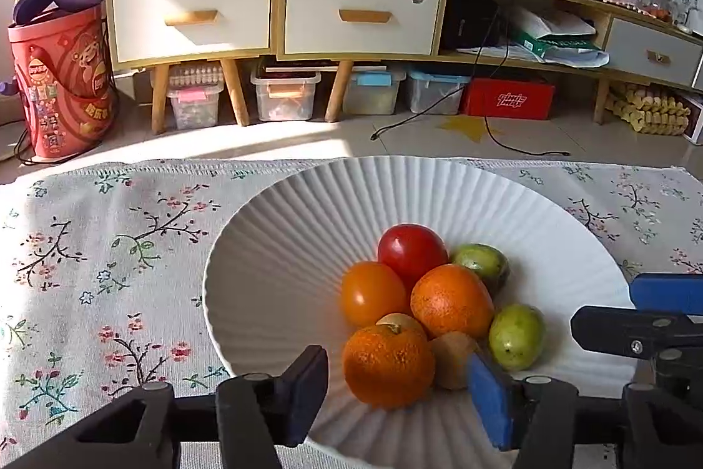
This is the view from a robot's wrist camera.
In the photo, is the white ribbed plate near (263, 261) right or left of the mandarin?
Left.

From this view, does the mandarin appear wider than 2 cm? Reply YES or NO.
YES.

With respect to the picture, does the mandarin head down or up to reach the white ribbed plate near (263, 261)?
Up.

